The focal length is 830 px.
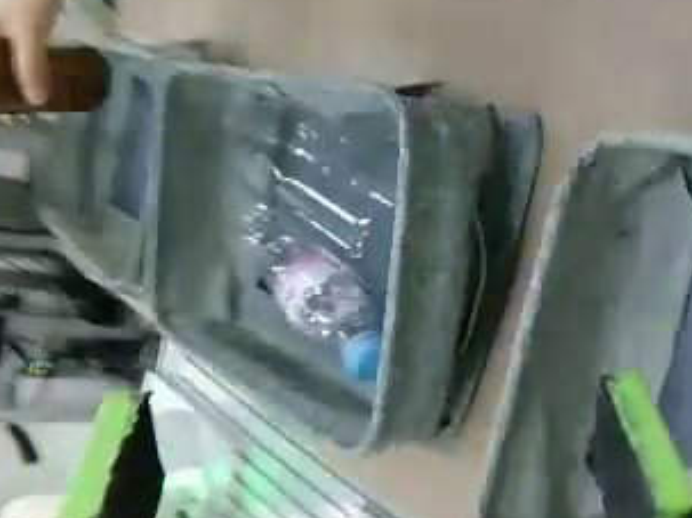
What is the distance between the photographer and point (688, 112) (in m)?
0.408

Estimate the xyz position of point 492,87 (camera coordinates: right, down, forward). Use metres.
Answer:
(0.095, -0.110, 0.518)

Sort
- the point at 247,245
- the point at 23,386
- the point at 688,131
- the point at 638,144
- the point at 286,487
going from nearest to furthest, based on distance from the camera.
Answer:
1. the point at 638,144
2. the point at 688,131
3. the point at 247,245
4. the point at 286,487
5. the point at 23,386

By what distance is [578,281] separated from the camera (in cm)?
39.8

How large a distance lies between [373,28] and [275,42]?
13.5 cm

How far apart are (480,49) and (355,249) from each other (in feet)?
0.532

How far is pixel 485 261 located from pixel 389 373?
0.312ft

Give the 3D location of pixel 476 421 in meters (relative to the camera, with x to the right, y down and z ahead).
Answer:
(0.082, 0.104, 0.515)

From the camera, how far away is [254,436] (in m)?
0.950

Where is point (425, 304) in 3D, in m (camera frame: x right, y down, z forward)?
(0.044, 0.026, 0.457)

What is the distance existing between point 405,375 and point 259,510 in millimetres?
539

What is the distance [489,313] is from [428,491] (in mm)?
134

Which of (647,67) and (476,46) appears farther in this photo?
(476,46)

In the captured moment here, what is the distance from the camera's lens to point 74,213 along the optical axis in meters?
0.945

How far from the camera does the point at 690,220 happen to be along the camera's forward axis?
39.2 cm

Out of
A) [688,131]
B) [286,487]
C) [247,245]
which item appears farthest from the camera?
[286,487]

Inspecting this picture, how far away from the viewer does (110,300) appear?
8.490ft

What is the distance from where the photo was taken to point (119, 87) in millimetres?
931

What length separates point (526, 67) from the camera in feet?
1.631

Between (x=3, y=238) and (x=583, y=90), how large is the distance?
2095 mm

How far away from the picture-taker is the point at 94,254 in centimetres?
82.7

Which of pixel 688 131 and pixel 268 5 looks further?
pixel 268 5

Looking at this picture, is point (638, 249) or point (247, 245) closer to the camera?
point (638, 249)
